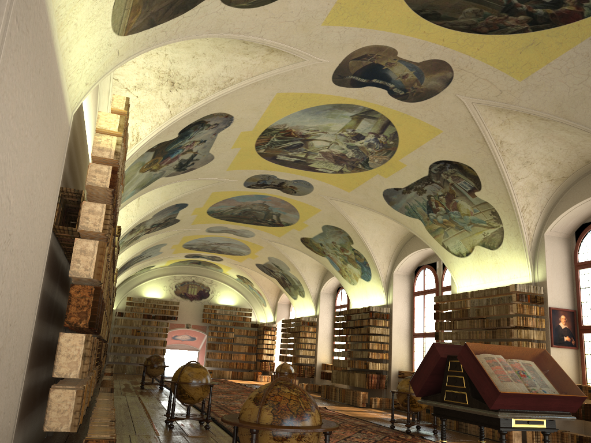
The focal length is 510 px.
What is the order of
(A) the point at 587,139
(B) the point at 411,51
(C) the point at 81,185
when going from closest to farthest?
(C) the point at 81,185 → (B) the point at 411,51 → (A) the point at 587,139

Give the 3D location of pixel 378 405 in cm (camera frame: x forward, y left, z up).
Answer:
(1903, -308, -645)

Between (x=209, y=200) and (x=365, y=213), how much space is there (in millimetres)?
5865

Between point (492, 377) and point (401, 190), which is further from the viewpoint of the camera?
point (401, 190)

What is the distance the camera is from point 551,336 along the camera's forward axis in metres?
12.9

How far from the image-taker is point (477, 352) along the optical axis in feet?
20.3

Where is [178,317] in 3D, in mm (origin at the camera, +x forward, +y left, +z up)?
(34906, 7972, -5857)

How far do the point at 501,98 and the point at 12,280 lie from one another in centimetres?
984

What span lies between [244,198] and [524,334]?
11.0 metres

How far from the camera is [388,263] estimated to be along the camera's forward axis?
68.1 ft

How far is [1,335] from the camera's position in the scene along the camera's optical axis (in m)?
3.87

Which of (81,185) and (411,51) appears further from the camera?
(411,51)

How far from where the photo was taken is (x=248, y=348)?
35.2 meters

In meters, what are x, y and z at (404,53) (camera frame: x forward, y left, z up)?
(9.88, -2.11, 3.45)

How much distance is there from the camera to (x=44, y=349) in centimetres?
717

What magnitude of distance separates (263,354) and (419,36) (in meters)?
29.9

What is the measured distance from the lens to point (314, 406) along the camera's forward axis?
542cm

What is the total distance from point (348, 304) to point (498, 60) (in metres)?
18.2

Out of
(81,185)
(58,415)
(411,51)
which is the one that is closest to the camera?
(58,415)

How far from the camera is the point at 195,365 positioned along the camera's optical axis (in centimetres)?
1163

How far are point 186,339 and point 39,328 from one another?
31024 millimetres

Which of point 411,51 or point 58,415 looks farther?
point 411,51

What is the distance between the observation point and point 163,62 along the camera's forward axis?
934 cm
